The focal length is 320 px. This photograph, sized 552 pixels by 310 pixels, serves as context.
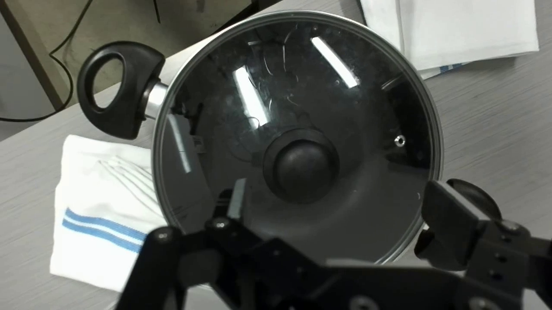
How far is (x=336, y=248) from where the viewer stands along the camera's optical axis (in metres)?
0.289

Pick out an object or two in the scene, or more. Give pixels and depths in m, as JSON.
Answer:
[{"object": "lid", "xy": [362, 112], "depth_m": 0.266}, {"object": "pot handle", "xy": [151, 73], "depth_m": 0.267}]

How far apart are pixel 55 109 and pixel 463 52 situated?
51.59 inches

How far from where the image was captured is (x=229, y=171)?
0.873 ft

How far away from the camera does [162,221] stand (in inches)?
13.94

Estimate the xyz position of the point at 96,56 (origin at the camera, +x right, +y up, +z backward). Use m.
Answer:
(-0.145, 0.080, -0.254)

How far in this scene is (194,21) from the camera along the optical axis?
3.943ft

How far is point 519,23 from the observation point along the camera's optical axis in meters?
0.343

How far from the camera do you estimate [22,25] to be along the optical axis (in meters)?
1.146

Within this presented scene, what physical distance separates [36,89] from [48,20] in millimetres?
273

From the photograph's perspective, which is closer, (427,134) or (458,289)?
(458,289)

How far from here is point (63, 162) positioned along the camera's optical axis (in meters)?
0.363

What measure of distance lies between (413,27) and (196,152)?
0.269m

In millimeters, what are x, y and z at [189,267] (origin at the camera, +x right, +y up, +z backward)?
(-30, -38, -108)

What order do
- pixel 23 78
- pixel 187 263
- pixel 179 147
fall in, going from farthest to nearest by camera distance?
pixel 23 78, pixel 179 147, pixel 187 263

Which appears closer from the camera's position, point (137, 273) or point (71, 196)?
point (137, 273)

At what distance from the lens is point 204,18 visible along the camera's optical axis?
3.934 feet

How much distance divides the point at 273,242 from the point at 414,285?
0.137 ft
